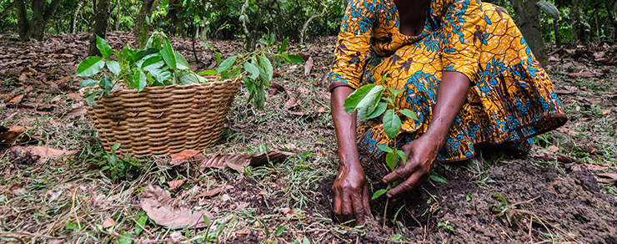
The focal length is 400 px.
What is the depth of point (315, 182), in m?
1.306
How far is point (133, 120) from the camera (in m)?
1.336
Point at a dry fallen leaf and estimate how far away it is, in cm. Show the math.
Position in the image: (243, 160)
Edge pixels: (199, 165), (293, 155)
Size in the image = √((293 - 199)² + (165 - 155)²) = 95 px
True size ≈ 32.0 cm
Distance from the camera = focal length × true size / size in the image = 400 × 32.0 / 95 = 134.7 cm
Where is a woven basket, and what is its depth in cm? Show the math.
Position in the image: (163, 118)
Edge pixels: (97, 128), (228, 108)
Size in the image = √((228 - 97)² + (128 - 108)²) = 133 px
True size ≈ 45.4 cm
Distance from the camera = focal length × true size / size in the image = 400 × 45.4 / 133 = 136.5 cm
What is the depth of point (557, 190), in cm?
120.4
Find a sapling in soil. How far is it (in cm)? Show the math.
Position in the image: (391, 122)
Edge pixels: (373, 83), (384, 224)
Size in the image = √((384 - 373)² + (224 - 83)²) = 141 px
True size ≈ 35.1 cm
Distance from the camera = focal length × true size / size in the image = 400 × 35.1 / 141 = 99.6 cm
